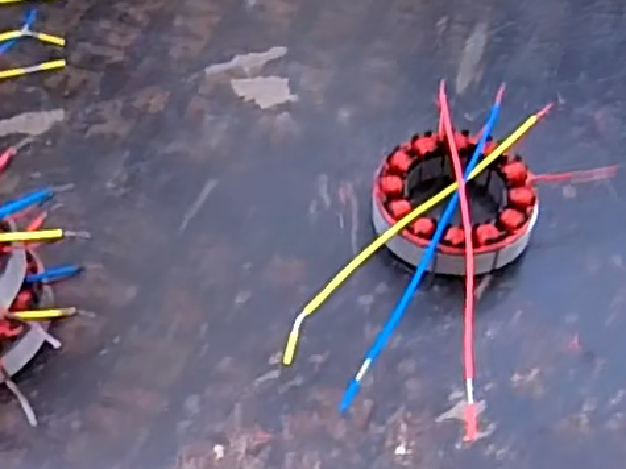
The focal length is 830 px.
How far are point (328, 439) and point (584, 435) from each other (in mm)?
119

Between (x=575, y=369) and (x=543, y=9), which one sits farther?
(x=543, y=9)

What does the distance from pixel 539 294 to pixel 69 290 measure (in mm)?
245

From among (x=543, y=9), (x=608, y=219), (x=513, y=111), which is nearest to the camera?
(x=608, y=219)

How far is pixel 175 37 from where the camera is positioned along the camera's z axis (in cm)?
56.7

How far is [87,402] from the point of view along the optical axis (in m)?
0.396

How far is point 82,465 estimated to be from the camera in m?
0.377

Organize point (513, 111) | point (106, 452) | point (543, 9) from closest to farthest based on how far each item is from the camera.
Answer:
point (106, 452) < point (513, 111) < point (543, 9)

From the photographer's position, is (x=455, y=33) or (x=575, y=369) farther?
(x=455, y=33)

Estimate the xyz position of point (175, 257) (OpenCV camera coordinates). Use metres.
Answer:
(-0.074, 0.012, 0.451)

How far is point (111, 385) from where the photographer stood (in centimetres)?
40.2

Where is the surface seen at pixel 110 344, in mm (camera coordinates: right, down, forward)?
(-100, 54, 415)

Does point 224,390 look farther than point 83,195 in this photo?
No

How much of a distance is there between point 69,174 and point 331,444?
0.738 ft

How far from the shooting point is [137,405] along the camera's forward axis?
39.6 centimetres

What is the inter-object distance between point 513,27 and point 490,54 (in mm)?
36

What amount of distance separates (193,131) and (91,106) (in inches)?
2.69

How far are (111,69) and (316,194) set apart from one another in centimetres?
17.0

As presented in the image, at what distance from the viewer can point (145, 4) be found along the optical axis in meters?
0.591

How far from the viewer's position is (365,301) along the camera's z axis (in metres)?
0.433

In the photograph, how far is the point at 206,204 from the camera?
0.475 metres

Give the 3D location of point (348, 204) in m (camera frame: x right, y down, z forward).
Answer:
(0.020, -0.017, 0.474)

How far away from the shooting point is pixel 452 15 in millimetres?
587
